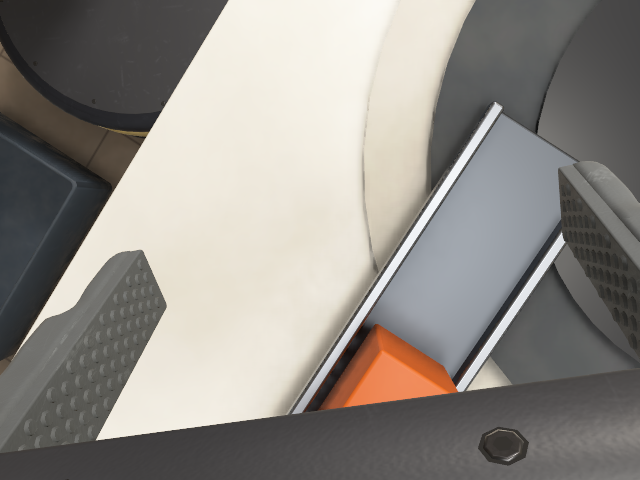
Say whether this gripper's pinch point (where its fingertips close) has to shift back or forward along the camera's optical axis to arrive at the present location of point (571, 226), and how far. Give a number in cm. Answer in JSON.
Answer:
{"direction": "back", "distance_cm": 1.8}

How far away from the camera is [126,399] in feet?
1.26

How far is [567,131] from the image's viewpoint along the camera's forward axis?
1.114 feet

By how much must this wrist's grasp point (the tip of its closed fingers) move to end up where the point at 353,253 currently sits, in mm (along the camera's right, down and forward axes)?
(15, 8, 213)

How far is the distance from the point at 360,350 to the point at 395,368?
0.182ft

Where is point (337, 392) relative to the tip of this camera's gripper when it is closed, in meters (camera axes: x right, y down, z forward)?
(0.003, 0.085, 0.172)

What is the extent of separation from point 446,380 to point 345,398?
0.06m

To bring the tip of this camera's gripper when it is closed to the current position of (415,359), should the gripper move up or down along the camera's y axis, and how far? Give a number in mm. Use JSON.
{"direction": "down", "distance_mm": 64}

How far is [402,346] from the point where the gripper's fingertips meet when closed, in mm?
185

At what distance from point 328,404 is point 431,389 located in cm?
7.1

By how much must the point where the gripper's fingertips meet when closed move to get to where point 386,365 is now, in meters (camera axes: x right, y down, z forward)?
(0.026, 0.061, 0.130)

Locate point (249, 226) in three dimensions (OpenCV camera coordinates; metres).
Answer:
(-0.045, -0.009, 0.371)

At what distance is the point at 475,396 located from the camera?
6.5 centimetres

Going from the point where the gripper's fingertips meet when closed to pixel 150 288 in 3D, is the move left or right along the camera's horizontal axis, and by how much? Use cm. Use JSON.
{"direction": "left", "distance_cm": 5.4}

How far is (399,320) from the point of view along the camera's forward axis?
0.35 m

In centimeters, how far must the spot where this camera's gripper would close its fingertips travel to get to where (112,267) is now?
6.2

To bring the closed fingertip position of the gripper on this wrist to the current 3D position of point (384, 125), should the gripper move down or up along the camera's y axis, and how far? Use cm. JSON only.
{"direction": "up", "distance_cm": 7.1}

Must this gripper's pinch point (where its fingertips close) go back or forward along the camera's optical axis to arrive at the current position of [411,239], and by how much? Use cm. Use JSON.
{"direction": "forward", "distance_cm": 17.9}

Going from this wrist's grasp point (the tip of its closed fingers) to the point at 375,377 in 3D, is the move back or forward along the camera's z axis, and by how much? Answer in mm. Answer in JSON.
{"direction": "forward", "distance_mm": 131}

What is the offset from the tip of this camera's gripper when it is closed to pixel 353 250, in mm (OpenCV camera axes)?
(15, 6, 213)
